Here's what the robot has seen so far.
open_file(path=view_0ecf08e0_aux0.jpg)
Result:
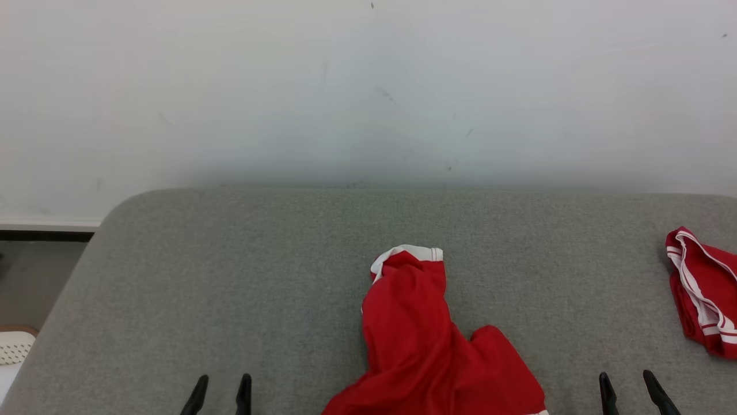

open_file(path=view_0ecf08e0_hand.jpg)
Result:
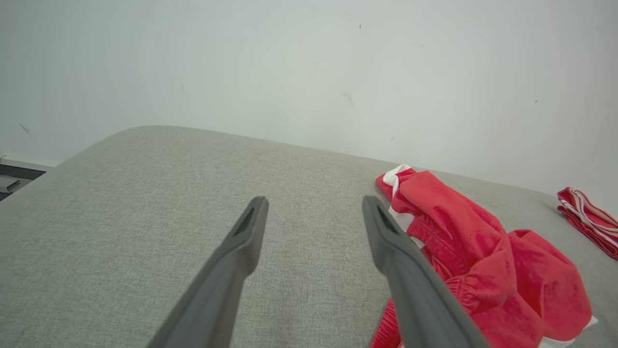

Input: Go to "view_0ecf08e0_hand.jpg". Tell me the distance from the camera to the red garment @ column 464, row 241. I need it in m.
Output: 0.193
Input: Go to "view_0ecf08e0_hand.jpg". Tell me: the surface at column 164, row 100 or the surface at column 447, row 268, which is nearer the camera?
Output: surface at column 447, row 268
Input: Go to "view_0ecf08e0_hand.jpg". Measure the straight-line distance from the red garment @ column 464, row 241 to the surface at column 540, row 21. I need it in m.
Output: 0.684
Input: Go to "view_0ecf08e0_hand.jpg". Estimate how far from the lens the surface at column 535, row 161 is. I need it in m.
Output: 0.720
